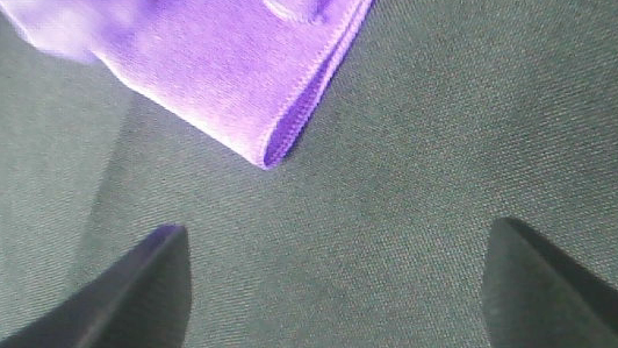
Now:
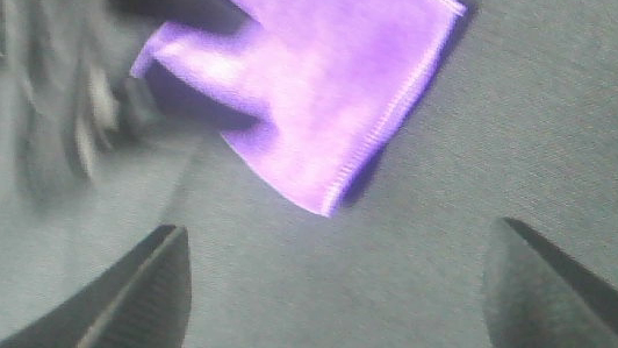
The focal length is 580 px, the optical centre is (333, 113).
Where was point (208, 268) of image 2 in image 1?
hidden
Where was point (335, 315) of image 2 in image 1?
[297, 306]
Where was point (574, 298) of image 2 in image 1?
on the gripper
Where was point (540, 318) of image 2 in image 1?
on the gripper
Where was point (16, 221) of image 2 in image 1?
out of view
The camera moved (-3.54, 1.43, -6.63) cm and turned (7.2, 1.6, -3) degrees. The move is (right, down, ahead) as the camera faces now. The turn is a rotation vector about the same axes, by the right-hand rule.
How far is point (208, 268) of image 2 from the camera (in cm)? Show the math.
Same point in image 1: hidden, so can't triangulate
Estimated depth ≈ 39.5 cm
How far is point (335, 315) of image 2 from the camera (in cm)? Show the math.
Same point in image 1: (297, 306)
Lens distortion: small
With the camera's turn undone = (297, 306) rotated by (-7.2, -1.6, 3) degrees = (266, 389)
Disparity in y = 389 − 315 = 74 px
Pixels from centre = 389 − 113 = 276 px
Depth = (focal length × move down − pixels from centre × move ahead) ÷ disparity = (580 × 1.43 − 276 × (-6.63)) ÷ 74 = (829.4 − (-1829.88)) ÷ 74 = 2659.28 ÷ 74 = 35.9 cm
